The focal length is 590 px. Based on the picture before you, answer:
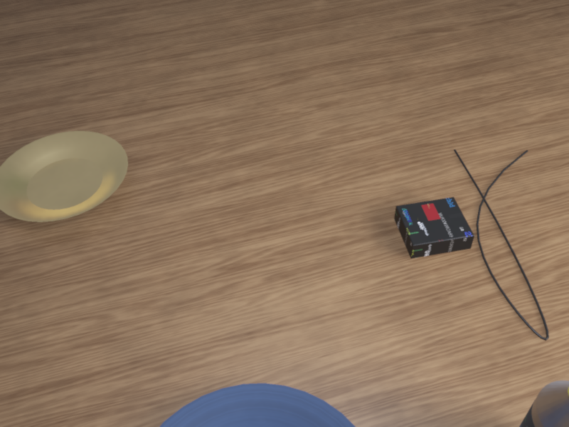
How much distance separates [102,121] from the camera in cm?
101.8

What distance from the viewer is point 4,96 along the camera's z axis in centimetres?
107.9

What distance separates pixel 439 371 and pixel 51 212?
22.63 inches

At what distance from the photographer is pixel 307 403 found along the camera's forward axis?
0.632 m

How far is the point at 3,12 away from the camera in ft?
4.263

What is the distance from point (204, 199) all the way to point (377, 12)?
0.621 metres

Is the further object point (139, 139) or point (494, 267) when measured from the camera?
point (139, 139)

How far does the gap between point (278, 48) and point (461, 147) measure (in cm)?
42.4

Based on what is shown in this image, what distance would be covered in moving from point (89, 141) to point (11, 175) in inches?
5.03

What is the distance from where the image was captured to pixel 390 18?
1.219m

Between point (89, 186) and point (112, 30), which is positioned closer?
point (89, 186)

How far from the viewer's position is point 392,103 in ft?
3.352

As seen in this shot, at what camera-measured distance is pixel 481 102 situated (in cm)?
101.5

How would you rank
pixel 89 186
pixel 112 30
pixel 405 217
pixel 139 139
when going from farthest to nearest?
pixel 112 30 > pixel 139 139 > pixel 89 186 > pixel 405 217

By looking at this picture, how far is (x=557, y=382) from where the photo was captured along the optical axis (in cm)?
53.8

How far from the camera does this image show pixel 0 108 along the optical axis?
1054 millimetres

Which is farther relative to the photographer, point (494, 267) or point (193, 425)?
point (494, 267)

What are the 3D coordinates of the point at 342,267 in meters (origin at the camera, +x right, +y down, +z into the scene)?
(0.076, 0.071, 0.782)

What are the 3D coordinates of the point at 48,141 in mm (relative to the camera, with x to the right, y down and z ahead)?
(-379, -116, 952)

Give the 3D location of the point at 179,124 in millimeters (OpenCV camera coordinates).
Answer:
(-177, -149, 1003)

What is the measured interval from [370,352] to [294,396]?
0.366ft

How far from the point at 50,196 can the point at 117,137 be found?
0.517ft

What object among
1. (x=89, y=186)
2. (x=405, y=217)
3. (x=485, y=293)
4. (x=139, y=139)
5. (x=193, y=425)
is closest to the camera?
(x=193, y=425)
